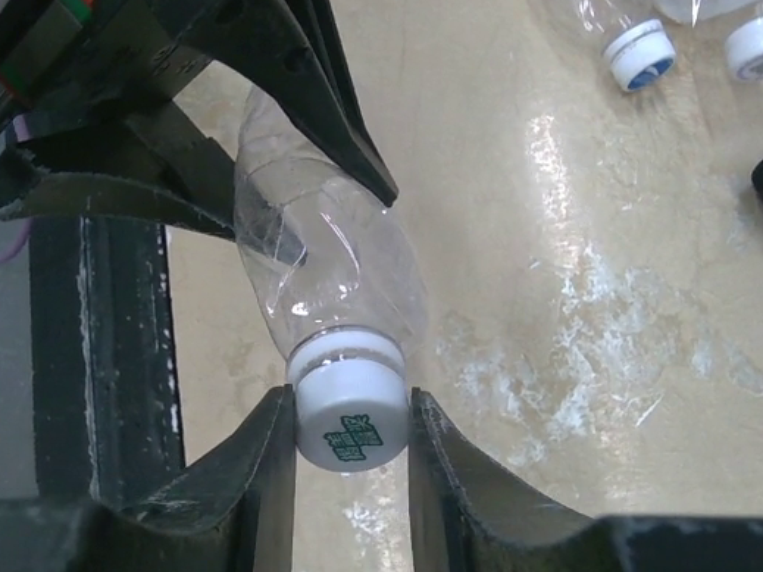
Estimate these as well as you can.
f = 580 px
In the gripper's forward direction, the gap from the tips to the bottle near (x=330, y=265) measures 0.03 m.
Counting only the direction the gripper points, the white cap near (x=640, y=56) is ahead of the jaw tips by 0.22 m.
